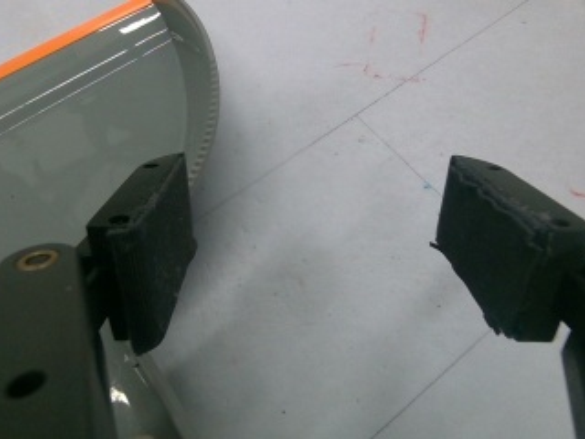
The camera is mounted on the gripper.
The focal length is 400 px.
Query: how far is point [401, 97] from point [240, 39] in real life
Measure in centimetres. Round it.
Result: 8 centimetres.
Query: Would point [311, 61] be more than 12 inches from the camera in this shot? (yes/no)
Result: No.
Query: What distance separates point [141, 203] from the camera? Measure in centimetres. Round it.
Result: 8 centimetres.
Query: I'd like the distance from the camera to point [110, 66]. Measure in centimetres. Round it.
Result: 18 centimetres.
